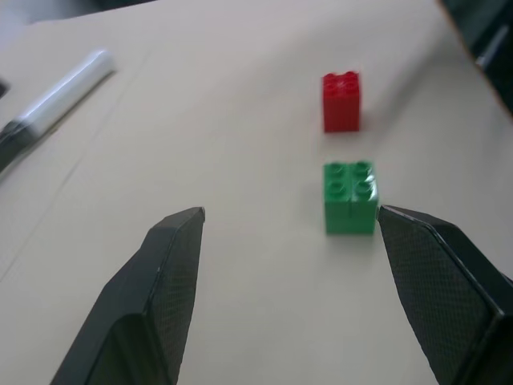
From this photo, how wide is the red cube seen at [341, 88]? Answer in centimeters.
2.8
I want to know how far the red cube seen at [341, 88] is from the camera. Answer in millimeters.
258
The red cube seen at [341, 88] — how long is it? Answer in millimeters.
48
